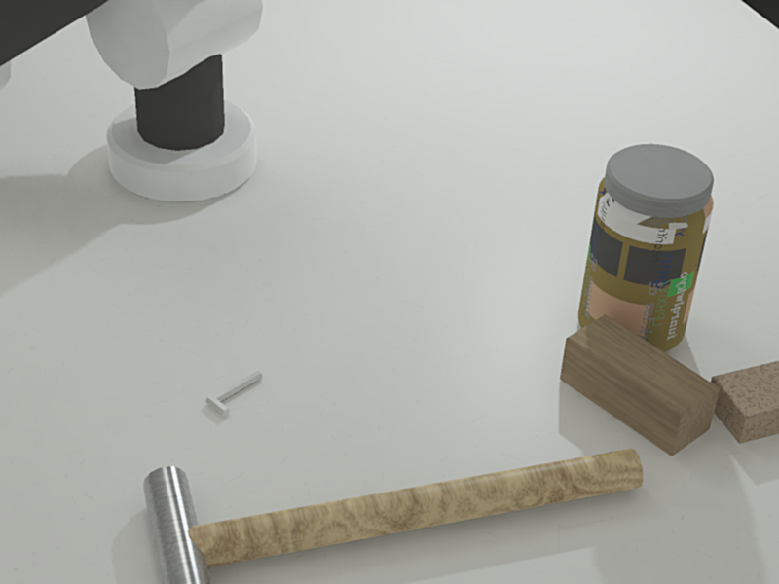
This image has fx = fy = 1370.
Could you check which is nearer to the camera, the hammer near (363, 514) or the spot at pixel (212, 265)?
the hammer near (363, 514)

Kindly provide the distance between the block near (639, 384) and the hex key near (232, 391).
0.264 m

Looking at this photo, would you say the hex key near (232, 391) is nearer to the camera than the spot at pixel (98, 70)?
yep

Tell me how far into the scene the jar near (648, 241) sits, measured from the camera.
0.886 m

What's the straight distance from the spot at pixel (98, 70) over to the hammer near (363, 514)?
0.607 m

For this photo, is the spot at pixel (229, 80) or the spot at pixel (328, 310) closer to the camera?
the spot at pixel (328, 310)

The jar near (648, 241) from the spot at pixel (646, 30), distance?
0.520 m

How much further from the lens than the block near (639, 384) is the spot at pixel (44, 98)?
0.325 m

